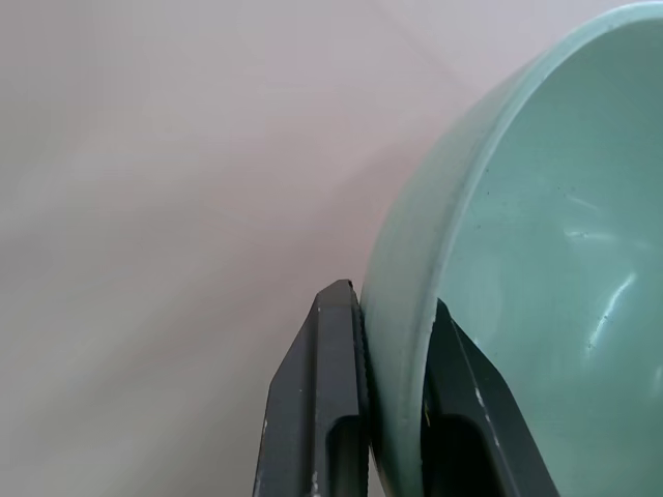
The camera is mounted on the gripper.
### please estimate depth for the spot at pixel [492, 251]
~5.0 in

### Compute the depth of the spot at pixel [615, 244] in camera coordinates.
~5.4 in

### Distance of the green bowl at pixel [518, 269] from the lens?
~5.2 in

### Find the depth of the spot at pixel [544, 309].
~5.4 in

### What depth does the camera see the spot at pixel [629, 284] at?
~5.5 in

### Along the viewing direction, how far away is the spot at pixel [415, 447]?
~2.4 in

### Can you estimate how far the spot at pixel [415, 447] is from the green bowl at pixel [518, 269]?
~3.5 in

